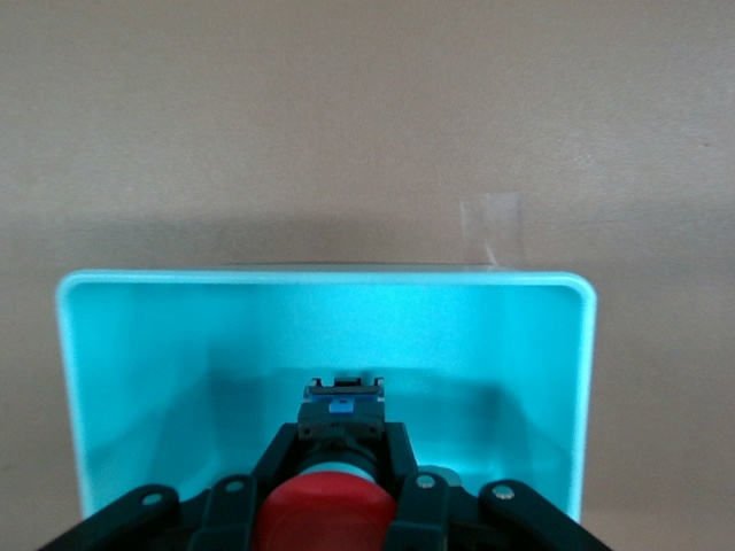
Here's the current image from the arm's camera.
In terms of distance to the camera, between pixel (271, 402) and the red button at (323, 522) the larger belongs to pixel (271, 402).
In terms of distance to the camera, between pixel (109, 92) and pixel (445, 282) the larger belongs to pixel (109, 92).
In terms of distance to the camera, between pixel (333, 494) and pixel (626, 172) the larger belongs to pixel (626, 172).
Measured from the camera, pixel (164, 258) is 18.8 cm away.
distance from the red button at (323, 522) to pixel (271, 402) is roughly 9.8 cm
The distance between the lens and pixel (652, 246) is 17.5 cm.
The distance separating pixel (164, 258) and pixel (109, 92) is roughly 7.0 cm.
